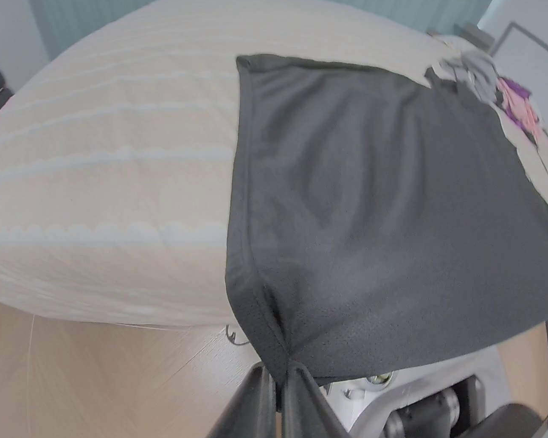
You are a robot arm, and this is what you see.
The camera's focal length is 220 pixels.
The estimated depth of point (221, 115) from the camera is 0.219 m.
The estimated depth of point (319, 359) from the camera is 0.115 m.
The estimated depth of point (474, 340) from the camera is 0.140 m.
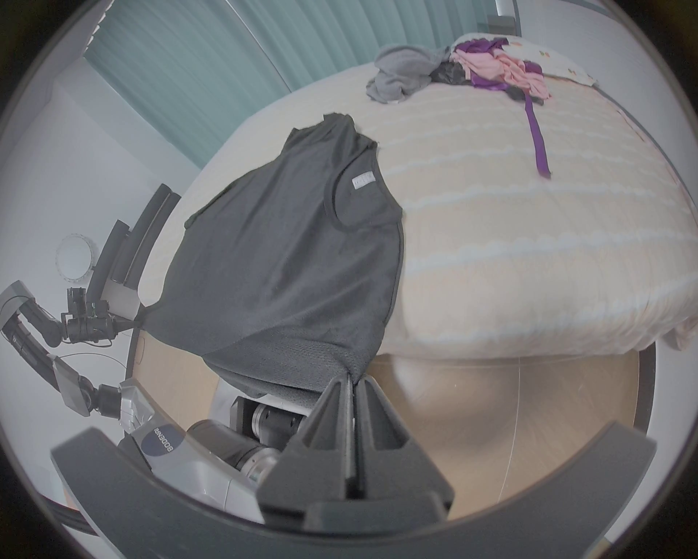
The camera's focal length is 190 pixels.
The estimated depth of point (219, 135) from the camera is 1.534 m.
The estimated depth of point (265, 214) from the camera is 0.304 m.
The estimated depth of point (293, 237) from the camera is 0.237 m.
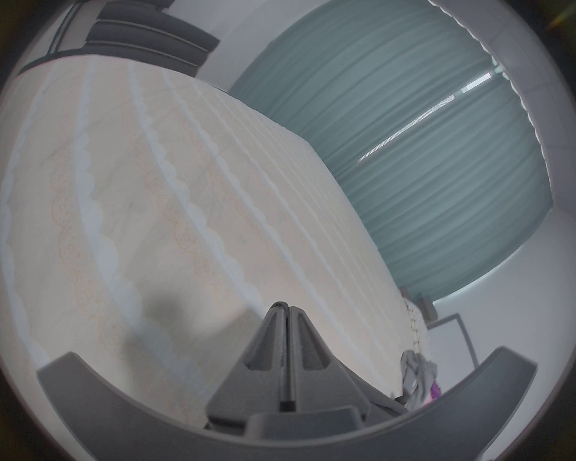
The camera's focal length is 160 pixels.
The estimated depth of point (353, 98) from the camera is 1.089 m.
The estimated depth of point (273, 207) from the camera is 0.232 m.
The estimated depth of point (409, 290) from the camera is 1.391 m.
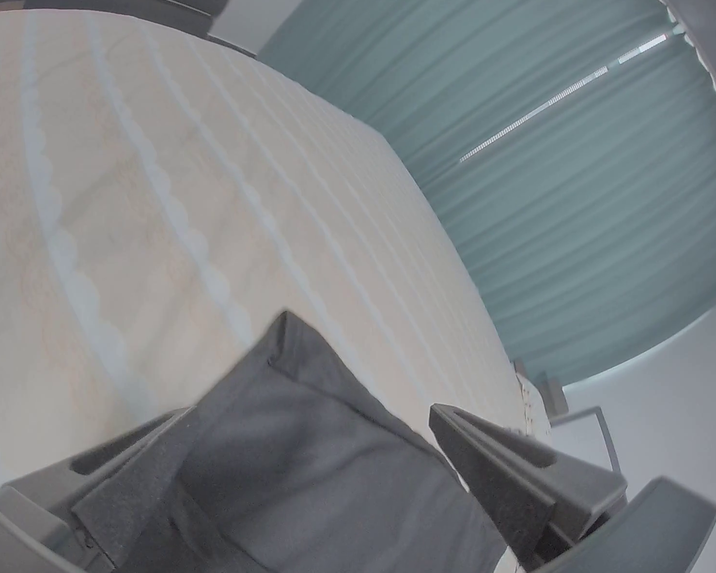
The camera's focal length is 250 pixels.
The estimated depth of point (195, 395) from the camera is 0.107 m.
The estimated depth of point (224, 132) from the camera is 0.210 m.
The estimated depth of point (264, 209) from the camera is 0.213 m.
